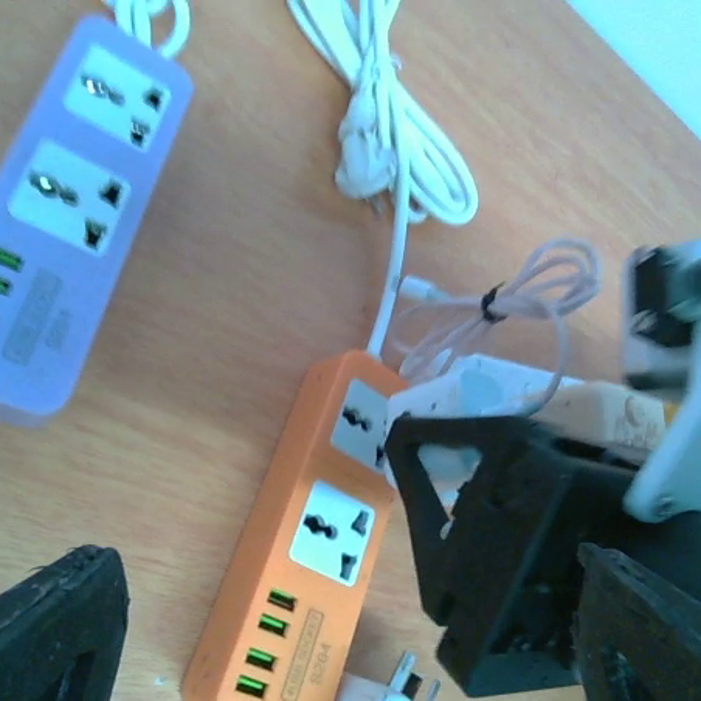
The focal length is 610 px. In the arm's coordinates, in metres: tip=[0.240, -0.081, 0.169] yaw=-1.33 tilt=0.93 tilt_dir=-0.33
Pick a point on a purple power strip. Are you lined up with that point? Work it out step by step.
Purple power strip: pixel (47, 233)
Where the gripper would land if lowered vertically: (92, 559)
Offset right in the picture: about -0.036 m
Offset up in the picture: about 0.109 m
Picture right, in the arm's axes = (cos(yaw), sin(yaw)) = (cos(-1.33), sin(-1.33)) = (0.238, -0.971)
Picture up, in the arm's axes = (-sin(yaw), cos(yaw)) = (0.971, 0.238)
Move = offset right * picture right + offset up * picture up = -0.036 * (0.238, -0.971) + 0.109 * (0.971, 0.238) = (0.097, 0.061) m
Target = tip + move = (0.240, -0.081) + (0.097, 0.061) = (0.337, -0.020) m
Distance to move = sqrt(0.097^2 + 0.061^2) = 0.115 m
Lined up (within 0.02 m)? 0.115 >= 0.02, so no
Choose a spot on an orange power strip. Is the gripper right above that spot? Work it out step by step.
Orange power strip: pixel (295, 597)
Where the gripper would land if lowered vertically: (92, 559)
Offset right in the picture: about 0.069 m
Offset up in the picture: about -0.013 m
Picture right, in the arm's axes = (cos(yaw), sin(yaw)) = (cos(-1.33), sin(-1.33)) = (0.238, -0.971)
Picture up, in the arm's axes = (-sin(yaw), cos(yaw)) = (0.971, 0.238)
Move = offset right * picture right + offset up * picture up = 0.069 * (0.238, -0.971) + (-0.013) * (0.971, 0.238) = (0.004, -0.070) m
Target = tip + move = (0.240, -0.081) + (0.004, -0.070) = (0.244, -0.151) m
Distance to move = sqrt(0.004^2 + (-0.070)^2) = 0.070 m
Lined up (within 0.02 m)? 0.070 >= 0.02, so no
